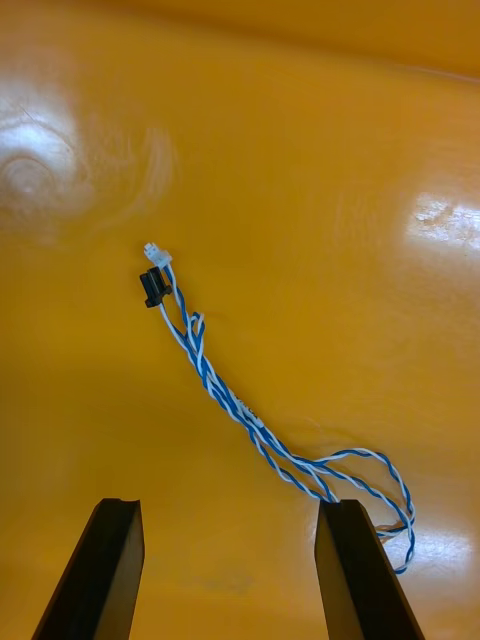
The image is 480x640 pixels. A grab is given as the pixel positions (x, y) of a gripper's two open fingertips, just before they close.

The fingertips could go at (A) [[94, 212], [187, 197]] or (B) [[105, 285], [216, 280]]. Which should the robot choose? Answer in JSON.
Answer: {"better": "B", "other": "misses"}

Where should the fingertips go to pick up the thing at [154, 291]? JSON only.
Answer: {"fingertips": [[109, 280], [209, 285]]}

